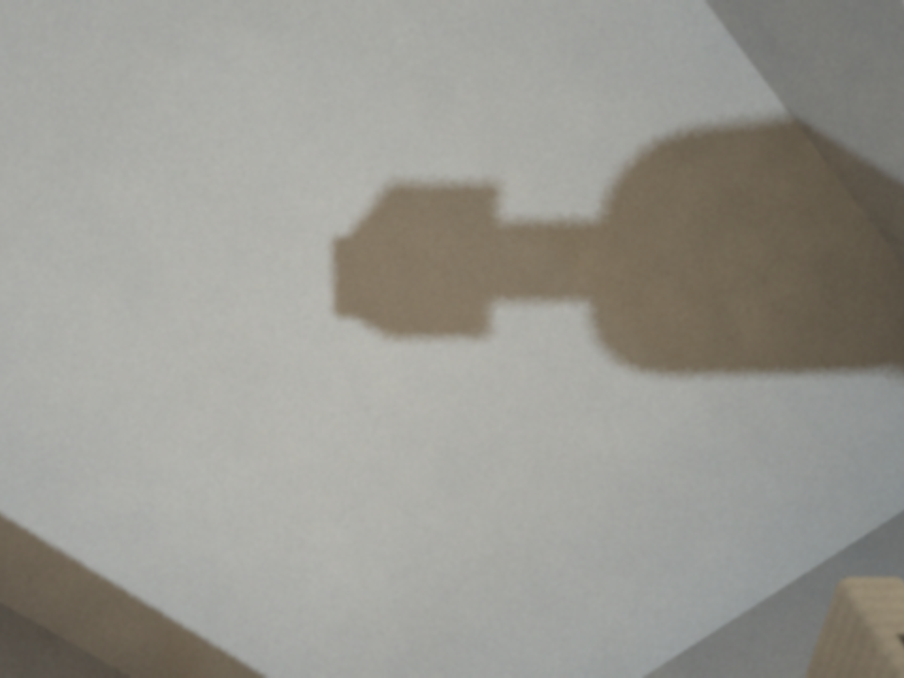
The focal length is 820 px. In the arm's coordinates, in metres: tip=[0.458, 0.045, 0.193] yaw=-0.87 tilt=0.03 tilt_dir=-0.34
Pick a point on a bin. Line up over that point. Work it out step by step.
Bin: at (417, 330)
Spot straight below the gripper: (391, 303)
Gap right in the image ≈ 0.006 m
Gap up in the image ≈ -0.007 m
Image right, in the arm's axes = (cos(yaw), sin(yaw)) = (cos(-0.87), sin(-0.87)) = (0.645, -0.764)
Image up, in the arm's axes = (-sin(yaw), cos(yaw)) = (0.764, 0.645)
Move = gap right * image right + gap up * image up = 0.006 * (0.645, -0.764) + (-0.007) * (0.764, 0.645) = (-0.001, -0.009) m
New position = tip + move = (0.458, 0.045) + (-0.001, -0.009) = (0.457, 0.036) m
Length of the move = sqrt((-0.001)^2 + (-0.009)^2) = 0.009 m
Already lined up (within 0.02 m)? 0.009 < 0.02, so yes
